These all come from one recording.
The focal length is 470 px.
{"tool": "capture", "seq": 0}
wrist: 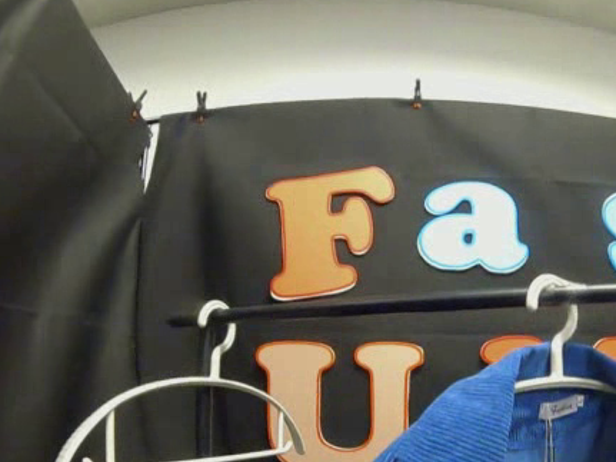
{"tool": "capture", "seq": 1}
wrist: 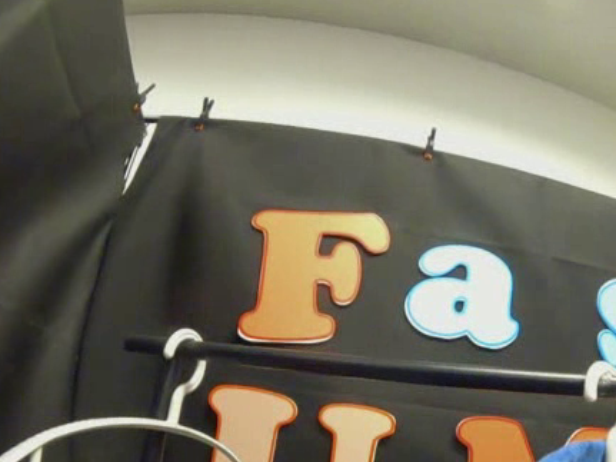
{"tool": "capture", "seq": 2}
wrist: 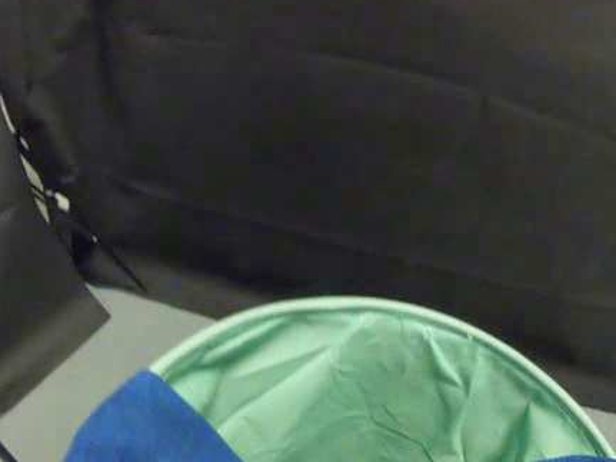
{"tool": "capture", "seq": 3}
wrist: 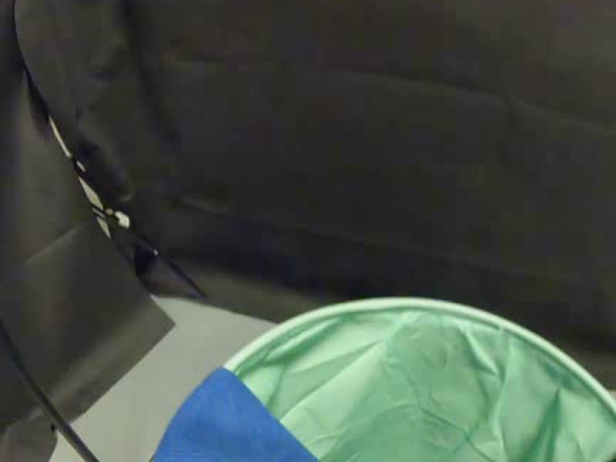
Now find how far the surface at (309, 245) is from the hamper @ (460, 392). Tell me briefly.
Around 50.8 cm, point to point.
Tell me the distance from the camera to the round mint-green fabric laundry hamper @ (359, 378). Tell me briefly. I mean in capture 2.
Approximately 37.7 cm.
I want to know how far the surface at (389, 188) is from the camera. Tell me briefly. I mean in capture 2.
Somewhere near 72.0 cm.
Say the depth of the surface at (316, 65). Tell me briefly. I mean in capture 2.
Somewhere near 64.4 cm.
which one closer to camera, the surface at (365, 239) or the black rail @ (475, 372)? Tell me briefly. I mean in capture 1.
The black rail @ (475, 372).
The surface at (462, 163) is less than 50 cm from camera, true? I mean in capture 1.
No
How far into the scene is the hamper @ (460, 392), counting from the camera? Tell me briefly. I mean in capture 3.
About 41.3 cm from the camera.
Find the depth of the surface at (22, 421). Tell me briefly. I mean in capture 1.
It's about 57.2 cm away.
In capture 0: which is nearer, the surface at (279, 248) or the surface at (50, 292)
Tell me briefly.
The surface at (50, 292) is nearer.
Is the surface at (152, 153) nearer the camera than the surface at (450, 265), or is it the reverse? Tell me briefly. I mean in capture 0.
It looks like the surface at (450, 265) is nearer.
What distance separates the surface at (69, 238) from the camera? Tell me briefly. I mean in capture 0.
Its depth is about 79.6 cm.
